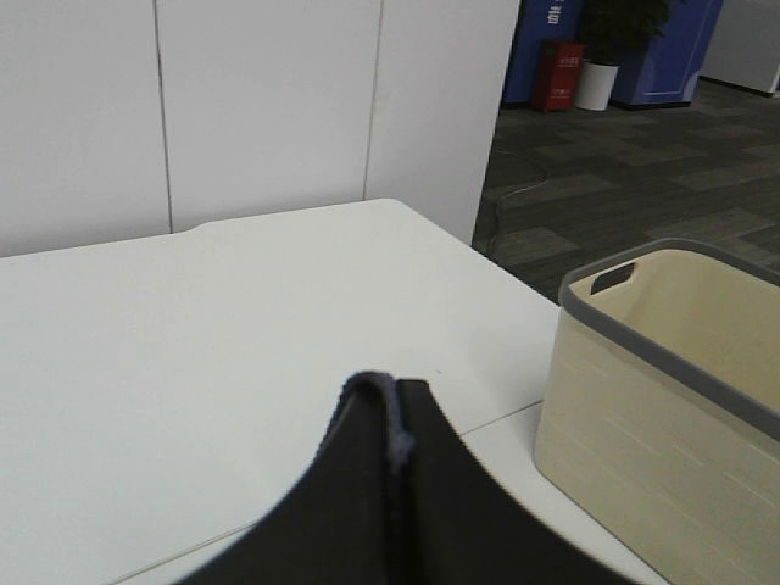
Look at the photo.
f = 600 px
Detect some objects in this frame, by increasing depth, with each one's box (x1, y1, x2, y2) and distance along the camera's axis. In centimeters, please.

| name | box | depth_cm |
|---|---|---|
| beige plastic bin | [535, 240, 780, 585] | 48.5 |
| blue cabinet | [502, 0, 583, 105] | 464.3 |
| red box | [531, 39, 585, 112] | 468.6 |
| potted plant | [574, 0, 672, 111] | 484.8 |
| blue cabinet | [612, 0, 723, 107] | 526.9 |

